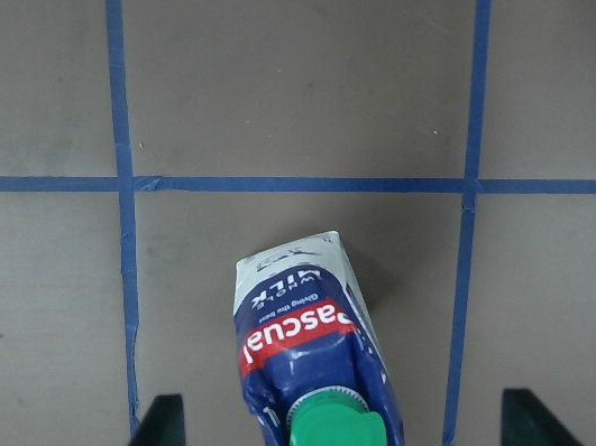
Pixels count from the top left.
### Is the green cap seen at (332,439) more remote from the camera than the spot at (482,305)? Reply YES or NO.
NO

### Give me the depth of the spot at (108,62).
The z-distance from the camera to the spot at (108,62) is 0.334 m.

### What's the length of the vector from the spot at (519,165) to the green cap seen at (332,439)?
Straight-line distance, the spot at (519,165) to the green cap seen at (332,439): 0.255 m.

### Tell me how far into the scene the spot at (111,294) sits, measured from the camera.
The spot at (111,294) lies at roughly 0.369 m from the camera.

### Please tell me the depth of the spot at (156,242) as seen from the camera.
The camera's distance to the spot at (156,242) comes out to 0.363 m.

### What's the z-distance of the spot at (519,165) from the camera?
The camera sees the spot at (519,165) at a depth of 0.364 m.

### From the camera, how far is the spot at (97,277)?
Judging by eye, the spot at (97,277) is 0.366 m from the camera.

